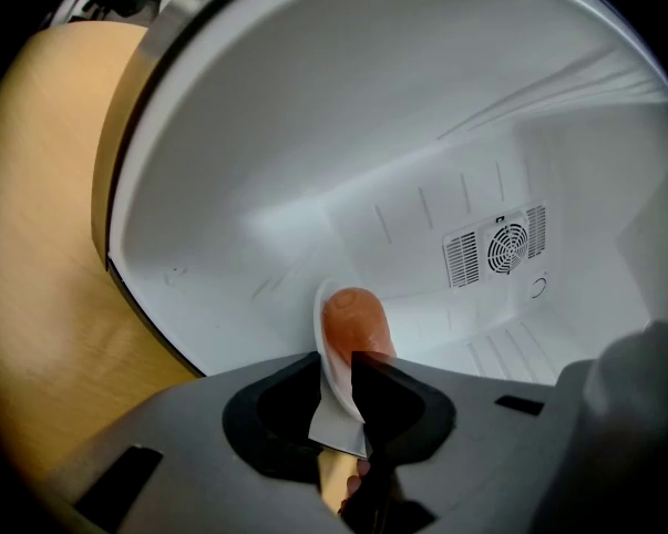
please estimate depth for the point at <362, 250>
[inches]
9.2 inches.
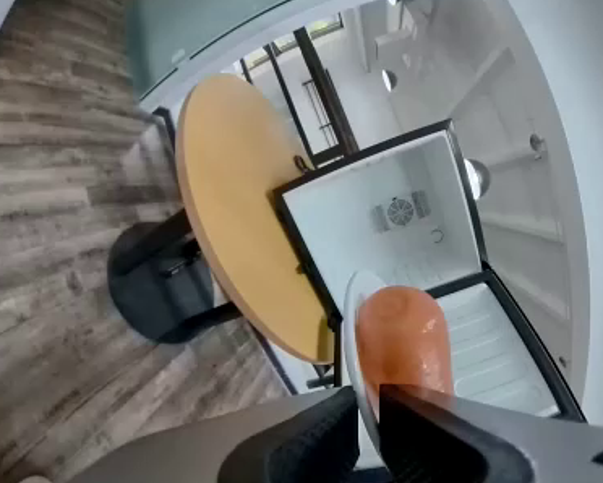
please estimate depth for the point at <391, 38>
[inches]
138.4 inches.
